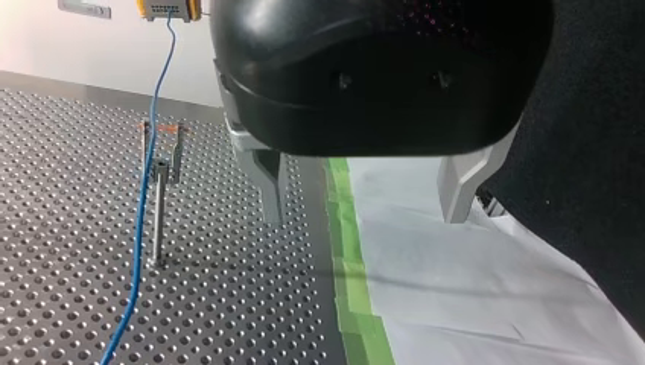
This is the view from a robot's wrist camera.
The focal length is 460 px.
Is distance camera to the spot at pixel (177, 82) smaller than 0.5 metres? nope
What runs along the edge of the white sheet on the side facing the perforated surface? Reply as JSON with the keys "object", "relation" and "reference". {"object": "green tape", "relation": "along the edge of", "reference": "white sheet"}
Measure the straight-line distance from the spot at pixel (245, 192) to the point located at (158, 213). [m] 0.189
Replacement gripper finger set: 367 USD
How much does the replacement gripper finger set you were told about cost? 367 USD
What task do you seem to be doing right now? I can't tell the exact task, but my gripper is open and empty above the work surface.
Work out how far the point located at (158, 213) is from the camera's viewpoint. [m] 0.457
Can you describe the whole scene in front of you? My gripper, with a black body and two grey fingers, hangs over a work area. On the left is a grey surface full of holes, with a blue cable and a thin metal fork-shaped tool on it, and on the right is a white sheet edged with green tape. A dark area lies beyond the sheet, and part of a yellow and grey device shows at the top.
